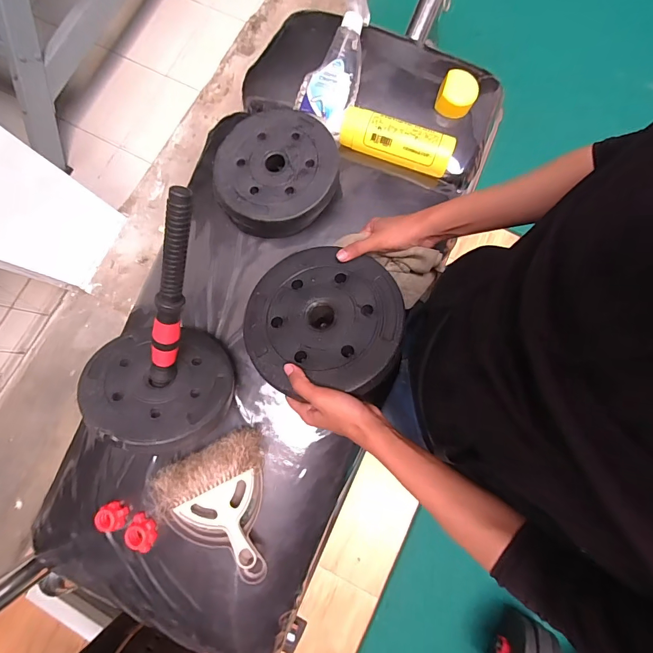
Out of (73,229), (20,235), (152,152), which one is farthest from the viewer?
(152,152)

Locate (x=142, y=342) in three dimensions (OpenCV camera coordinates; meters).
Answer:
(-0.266, 0.023, 0.547)

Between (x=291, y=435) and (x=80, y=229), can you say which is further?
(x=80, y=229)

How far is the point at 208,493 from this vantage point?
0.538 meters

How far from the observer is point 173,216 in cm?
36.8

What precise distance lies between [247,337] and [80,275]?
3.369ft

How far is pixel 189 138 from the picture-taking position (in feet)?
4.261

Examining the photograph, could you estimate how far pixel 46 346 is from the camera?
125.5cm

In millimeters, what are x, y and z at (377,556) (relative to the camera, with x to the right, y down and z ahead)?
(154, 696, 1146)

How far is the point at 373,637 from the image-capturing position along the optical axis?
3.639 feet

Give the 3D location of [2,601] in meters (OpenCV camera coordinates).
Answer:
(-0.507, 0.431, 0.594)

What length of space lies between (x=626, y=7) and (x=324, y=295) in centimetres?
174.4

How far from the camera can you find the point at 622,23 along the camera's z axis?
133.2cm

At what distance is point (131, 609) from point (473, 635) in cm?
96.0

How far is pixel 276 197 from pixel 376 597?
1.165 metres

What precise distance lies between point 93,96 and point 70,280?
3.148 ft

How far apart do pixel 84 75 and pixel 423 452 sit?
6.619 ft

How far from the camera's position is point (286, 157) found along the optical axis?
0.552 meters

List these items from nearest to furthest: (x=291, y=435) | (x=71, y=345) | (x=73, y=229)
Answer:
(x=291, y=435) < (x=73, y=229) < (x=71, y=345)

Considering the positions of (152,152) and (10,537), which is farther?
(152,152)

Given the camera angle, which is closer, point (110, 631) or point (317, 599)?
point (110, 631)

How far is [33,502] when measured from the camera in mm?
1165

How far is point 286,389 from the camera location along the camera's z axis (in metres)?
0.422
